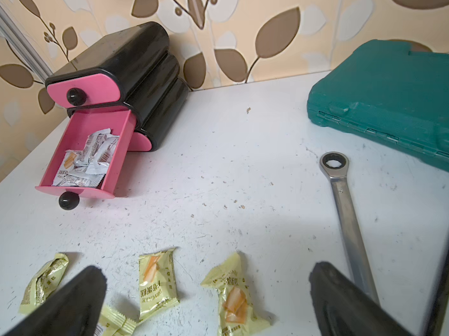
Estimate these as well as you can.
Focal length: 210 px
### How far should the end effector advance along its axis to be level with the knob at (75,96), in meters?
0.332

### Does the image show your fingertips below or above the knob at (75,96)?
below

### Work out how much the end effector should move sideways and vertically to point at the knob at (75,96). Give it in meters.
left by 0.235; up by 0.006

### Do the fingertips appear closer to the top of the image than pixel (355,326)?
yes

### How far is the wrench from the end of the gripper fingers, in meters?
0.274

